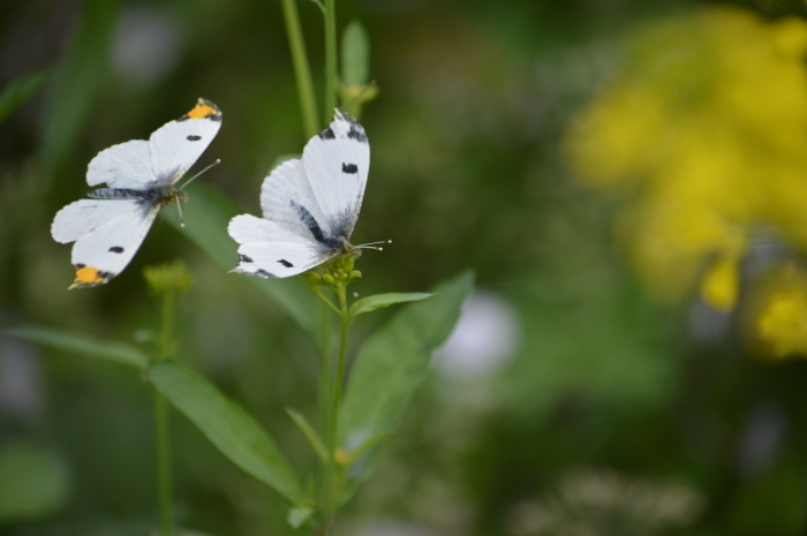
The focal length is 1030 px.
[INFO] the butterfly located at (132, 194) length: 42 mm
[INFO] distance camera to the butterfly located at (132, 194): 194 mm
